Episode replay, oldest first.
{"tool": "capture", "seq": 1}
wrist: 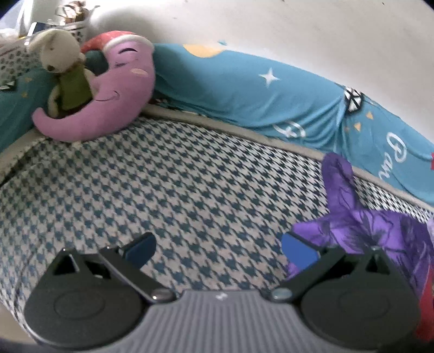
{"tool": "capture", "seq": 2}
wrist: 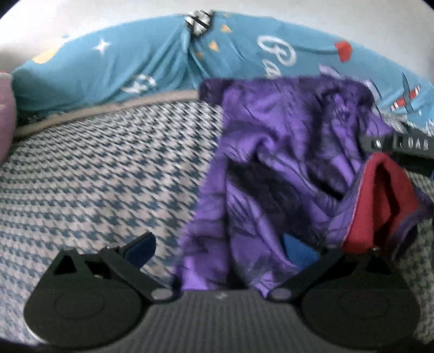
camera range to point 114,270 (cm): 7.0
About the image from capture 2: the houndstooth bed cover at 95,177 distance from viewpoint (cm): 24.8
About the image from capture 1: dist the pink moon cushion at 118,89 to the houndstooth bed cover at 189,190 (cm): 24.6
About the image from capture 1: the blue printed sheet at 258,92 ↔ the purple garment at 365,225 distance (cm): 35.0
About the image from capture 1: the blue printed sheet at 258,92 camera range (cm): 41.1
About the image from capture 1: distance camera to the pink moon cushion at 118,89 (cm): 32.5
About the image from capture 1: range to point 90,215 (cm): 24.1
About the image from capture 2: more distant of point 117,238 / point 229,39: point 229,39
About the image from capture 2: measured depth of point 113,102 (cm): 35.3
